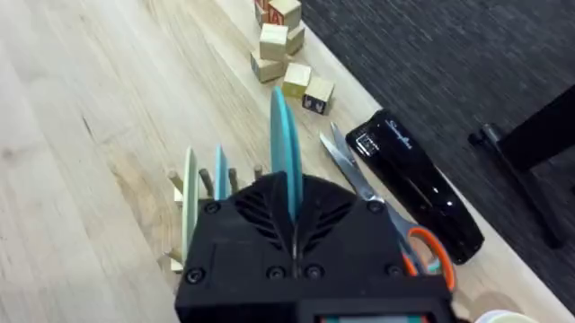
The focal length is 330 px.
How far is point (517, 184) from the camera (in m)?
1.295
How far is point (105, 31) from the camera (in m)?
0.446
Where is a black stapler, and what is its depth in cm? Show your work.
Location: (382, 142)
Opposite edges: (365, 123), (478, 249)
Size in pixels = √((478 − 365)² + (249 − 123)²) = 169 px
Physical size ≈ 16.9 cm
Distance = focal length × physical size ÷ size in pixels = 330 × 16.9 ÷ 169 = 33.0 cm
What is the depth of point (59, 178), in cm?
35.6
